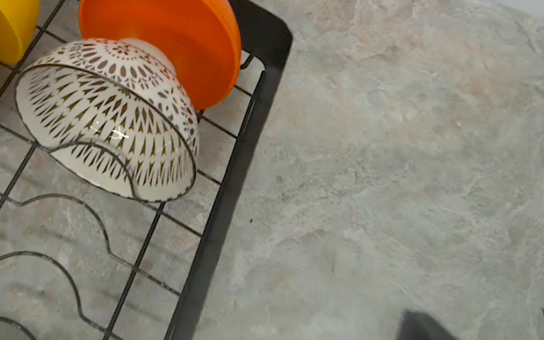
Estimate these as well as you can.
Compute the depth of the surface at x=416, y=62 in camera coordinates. Close to 18 in.
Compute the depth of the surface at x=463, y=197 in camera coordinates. Close to 17 in.
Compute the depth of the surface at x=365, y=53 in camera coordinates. Close to 17 in.
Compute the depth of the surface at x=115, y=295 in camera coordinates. Close to 12 in.
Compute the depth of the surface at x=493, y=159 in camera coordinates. Close to 18 in.
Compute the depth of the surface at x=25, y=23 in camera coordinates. Close to 10 in.
